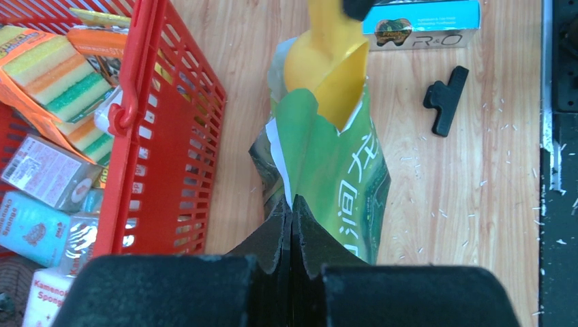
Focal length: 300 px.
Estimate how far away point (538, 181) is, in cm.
38.0
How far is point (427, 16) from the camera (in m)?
0.39
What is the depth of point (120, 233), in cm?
22.4
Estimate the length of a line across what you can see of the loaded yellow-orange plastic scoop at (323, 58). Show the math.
Actual size ≈ 4.9 cm
Endpoints: (292, 46), (366, 74)
Size in pixels = sqrt((366 - 292)^2 + (74 - 46)^2) = 79 px
